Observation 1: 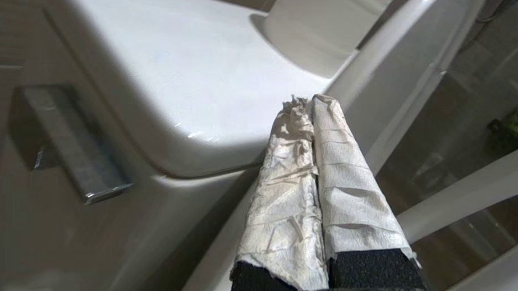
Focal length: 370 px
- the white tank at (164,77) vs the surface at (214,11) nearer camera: white tank at (164,77)
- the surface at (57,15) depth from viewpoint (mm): 241
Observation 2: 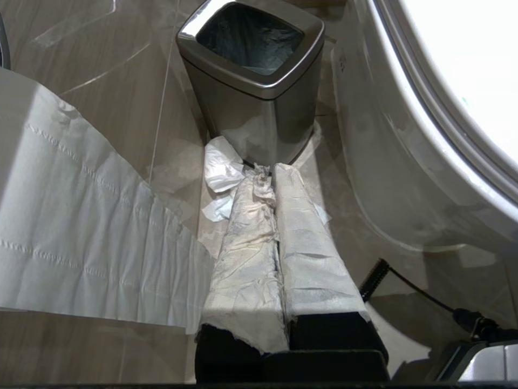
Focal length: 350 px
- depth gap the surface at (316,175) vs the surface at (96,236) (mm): 603
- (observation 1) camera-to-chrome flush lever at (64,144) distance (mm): 203
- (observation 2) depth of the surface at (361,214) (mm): 752
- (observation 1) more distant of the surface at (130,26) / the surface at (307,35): surface at (307,35)
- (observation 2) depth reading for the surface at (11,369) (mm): 244
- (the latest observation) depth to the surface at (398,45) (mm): 378
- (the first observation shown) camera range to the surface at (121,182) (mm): 207
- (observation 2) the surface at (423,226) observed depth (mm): 570
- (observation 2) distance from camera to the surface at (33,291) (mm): 145
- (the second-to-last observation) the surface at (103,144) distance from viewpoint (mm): 219
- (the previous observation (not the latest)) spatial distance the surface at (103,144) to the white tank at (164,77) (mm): 54
